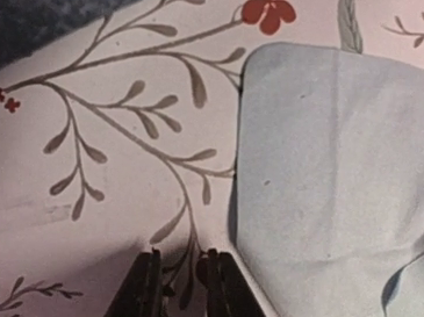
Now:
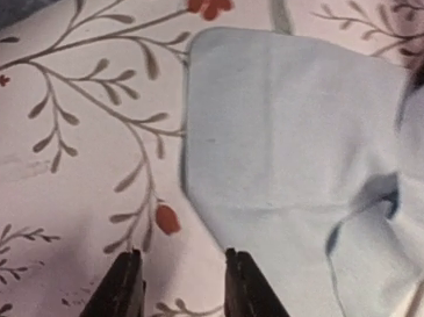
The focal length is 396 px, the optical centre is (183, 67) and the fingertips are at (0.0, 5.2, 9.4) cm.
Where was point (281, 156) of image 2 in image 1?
[345, 198]
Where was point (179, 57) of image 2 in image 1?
[231, 80]
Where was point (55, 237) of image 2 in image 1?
[76, 293]
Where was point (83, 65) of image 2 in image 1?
[112, 88]
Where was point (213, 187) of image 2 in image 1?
[266, 238]
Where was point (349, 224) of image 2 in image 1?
[410, 270]
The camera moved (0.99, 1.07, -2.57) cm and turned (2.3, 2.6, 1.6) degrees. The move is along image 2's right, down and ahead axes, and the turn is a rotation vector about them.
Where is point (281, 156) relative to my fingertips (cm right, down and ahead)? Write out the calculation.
In image 1: (345, 198)
Lens distortion: too large to triangulate
Estimated depth ≈ 13.3 cm
Right of the camera ≈ 3.4 cm
Down from the camera ≈ 3.1 cm
From the fingertips = (right, down, depth) - fingertips = (3.4, 3.1, 13.3) - (0.0, 5.2, 9.4) = (3.4, -2.1, 3.9) cm
Would the fingertips close on that exact spot? no
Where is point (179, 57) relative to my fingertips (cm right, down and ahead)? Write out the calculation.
In image 1: (231, 80)
Lens distortion: small
Without the rotation = (231, 80) rotated by (-2.3, -2.6, -1.6) degrees = (213, 95)
Parallax in y = 95 - 57 = 38 px
Pixels from centre = 95 - 67 = 28 px
Depth = (focal length * move down - pixels from centre * move ahead) / parallax = (396 * 1.07 - 28 * (-2.57)) / 38 = (423.72 - (-71.96)) / 38 = 495.68 / 38 = 13.0 cm
Right of the camera = (x - centre x) * depth / focal length = (179 - 183) * 13.0 / 396 = -0.1 cm
Down from the camera = (y - centre y) * depth / focal length = (57 - 67) * 13.0 / 396 = -0.3 cm
From the fingertips = (right, down, depth) - fingertips = (-0.1, -0.3, 13.0) - (0.0, 5.2, 9.4) = (-0.1, -5.5, 3.6) cm
Would the fingertips close on that exact spot? no
